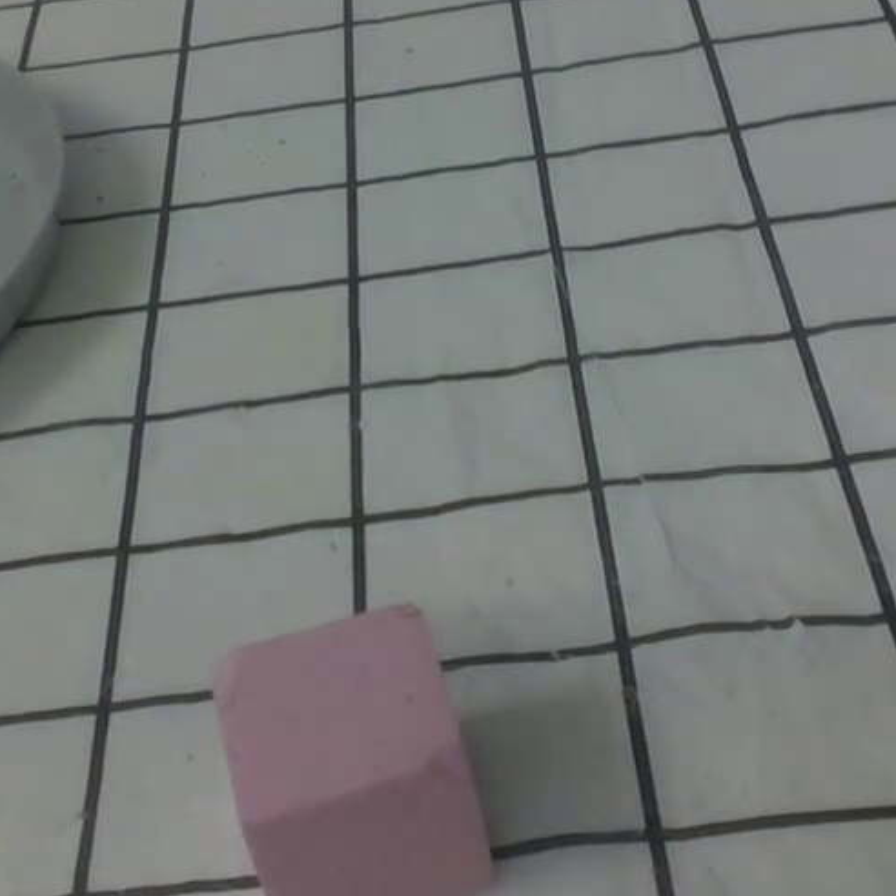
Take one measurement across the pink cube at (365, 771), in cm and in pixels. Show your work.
Real size ~ 3.5 cm
Opposite edges: (236, 806), (465, 745)
Apparent size = sqrt((465 - 236)**2 + (806 - 745)**2) = 237 px
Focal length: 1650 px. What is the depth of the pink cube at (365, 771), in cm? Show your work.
Depth = focal length * real size / apparent size = 1650 * 3.5 / 237 = 24.4 cm
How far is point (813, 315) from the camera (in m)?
0.356
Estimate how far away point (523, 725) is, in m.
0.289
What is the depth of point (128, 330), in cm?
38.8
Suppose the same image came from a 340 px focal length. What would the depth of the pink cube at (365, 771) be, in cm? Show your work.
Depth = focal length * real size / apparent size = 340 * 3.5 / 237 = 5.0 cm
